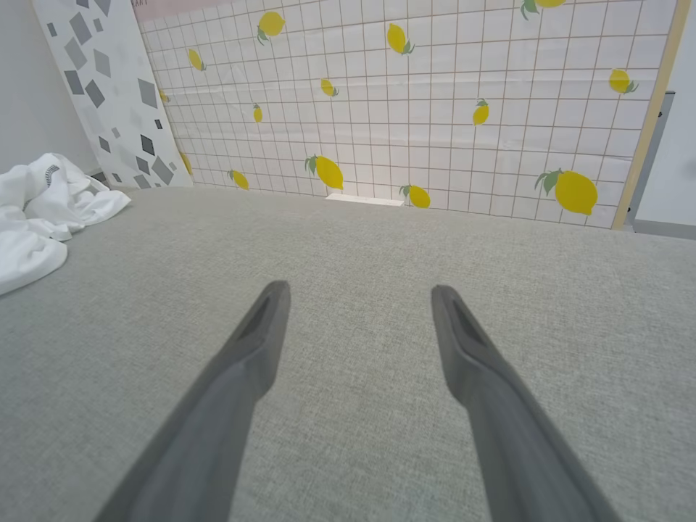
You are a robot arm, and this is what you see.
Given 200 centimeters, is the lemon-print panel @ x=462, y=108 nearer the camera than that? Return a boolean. true
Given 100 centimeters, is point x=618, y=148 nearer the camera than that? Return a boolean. true
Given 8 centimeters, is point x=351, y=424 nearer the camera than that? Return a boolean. false
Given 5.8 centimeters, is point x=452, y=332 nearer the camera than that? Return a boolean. false
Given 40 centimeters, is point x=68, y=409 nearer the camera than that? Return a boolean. true
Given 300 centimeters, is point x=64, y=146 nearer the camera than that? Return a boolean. true
